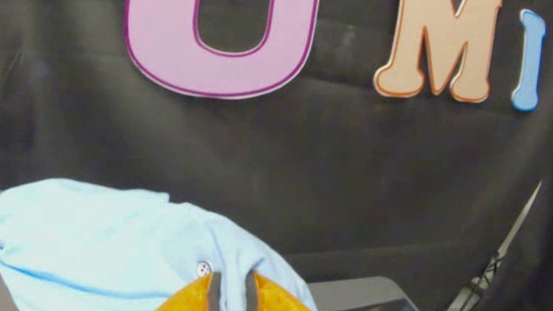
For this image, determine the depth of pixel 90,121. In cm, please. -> 42.3
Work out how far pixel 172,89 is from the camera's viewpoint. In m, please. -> 0.433
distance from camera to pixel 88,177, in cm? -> 45.4
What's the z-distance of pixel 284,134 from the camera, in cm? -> 50.0
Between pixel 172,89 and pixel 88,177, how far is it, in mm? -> 211
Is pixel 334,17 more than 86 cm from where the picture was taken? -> no
